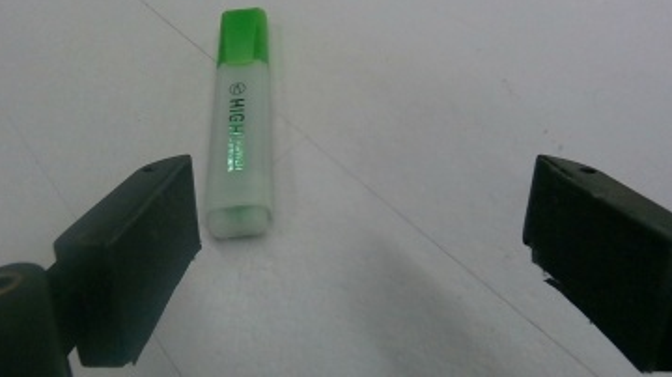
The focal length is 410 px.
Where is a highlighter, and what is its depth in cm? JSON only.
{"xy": [241, 120], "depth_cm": 16.8}
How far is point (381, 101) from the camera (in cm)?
19.0
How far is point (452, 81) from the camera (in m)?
0.195
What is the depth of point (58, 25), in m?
0.231
